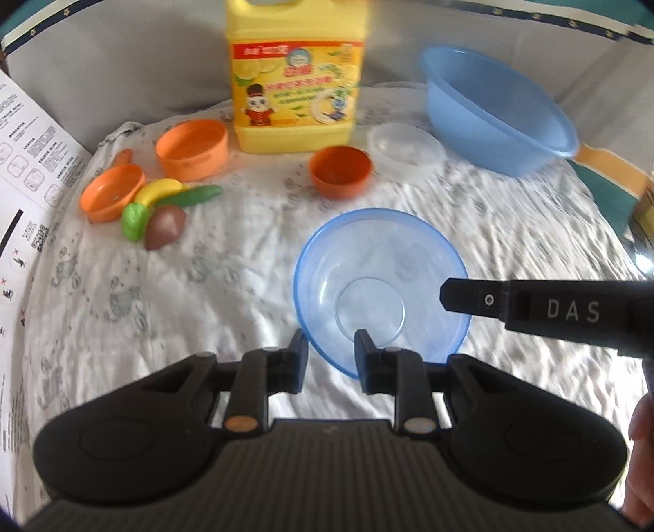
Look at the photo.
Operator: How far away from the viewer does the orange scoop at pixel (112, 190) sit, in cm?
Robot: That's 30.4 cm.
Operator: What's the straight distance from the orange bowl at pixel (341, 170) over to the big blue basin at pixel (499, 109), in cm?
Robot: Just about 37.9 cm.
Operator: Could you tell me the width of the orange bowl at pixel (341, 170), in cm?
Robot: Roughly 6.5 cm.
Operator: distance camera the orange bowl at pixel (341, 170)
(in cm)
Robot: 32.2 cm from the camera.
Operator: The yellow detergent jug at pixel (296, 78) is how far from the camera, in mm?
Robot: About 281 mm.
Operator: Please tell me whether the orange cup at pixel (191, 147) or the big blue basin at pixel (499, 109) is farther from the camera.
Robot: The big blue basin is the farther one.
